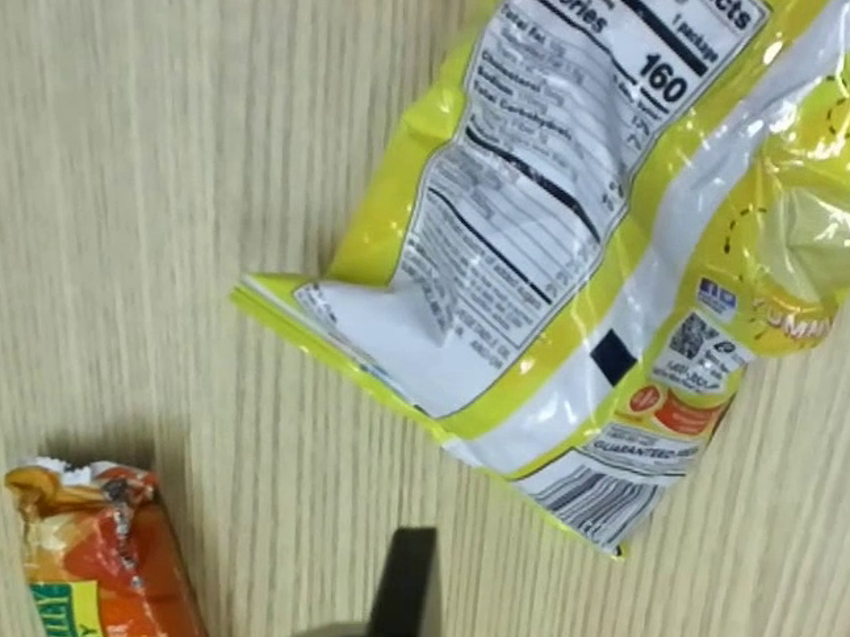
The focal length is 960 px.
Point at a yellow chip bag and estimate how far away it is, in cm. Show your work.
Pixel: (675, 153)
Edge pixels: (460, 46), (752, 359)
Apparent size = √((752 − 460)² + (359 − 46)²) = 428 px
Actual size ≈ 9.6 cm
Distance = focal length × actual size ÷ apparent size = 960 × 9.6 ÷ 428 = 21.5 cm
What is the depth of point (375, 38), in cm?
23.8
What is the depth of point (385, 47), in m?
0.24
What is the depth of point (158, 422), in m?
0.28
